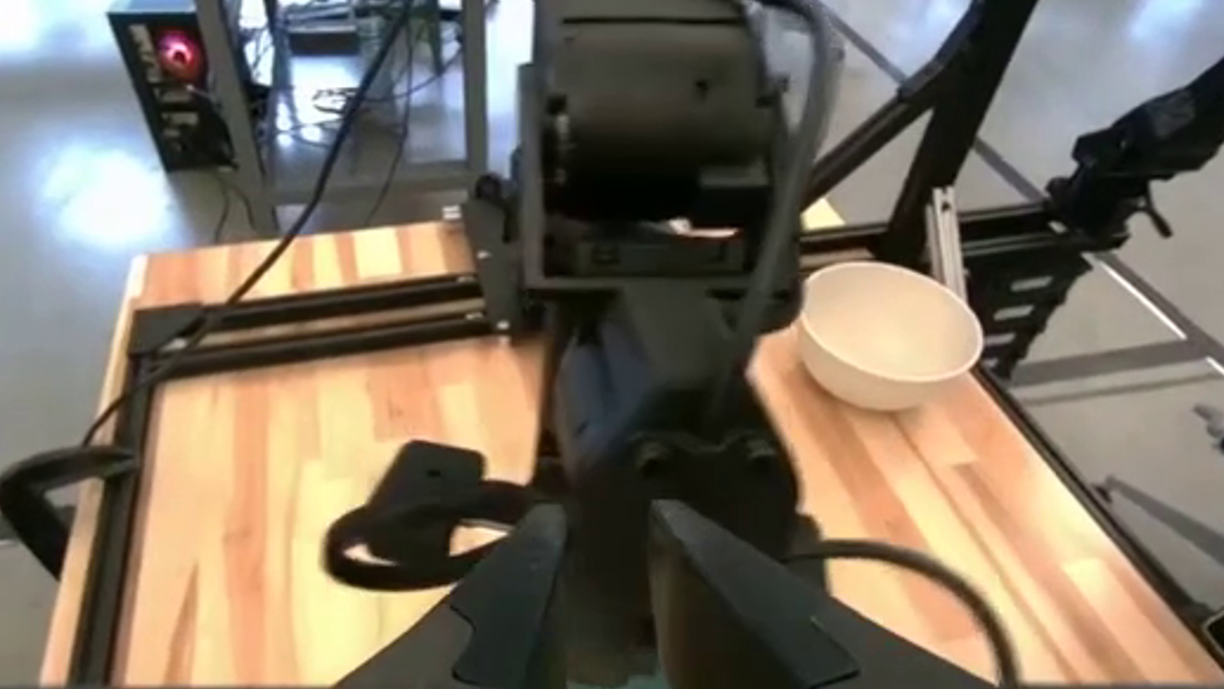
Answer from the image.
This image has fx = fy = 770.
(1) From this photo, how wide is the white bowl at (x=888, y=327)?
Solution: It measures about 155 mm.
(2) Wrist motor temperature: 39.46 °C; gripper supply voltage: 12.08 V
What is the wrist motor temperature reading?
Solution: 39.46 °C
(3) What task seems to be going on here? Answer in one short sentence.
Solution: A robot arm seems to be working at a wooden table, but the exact task isn't clear.
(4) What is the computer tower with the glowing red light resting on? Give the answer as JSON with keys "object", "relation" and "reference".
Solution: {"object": "computer tower", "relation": "on", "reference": "floor"}
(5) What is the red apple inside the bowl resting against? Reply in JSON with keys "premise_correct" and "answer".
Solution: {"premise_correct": false, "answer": "There is no apple in the bowl; it looks empty."}
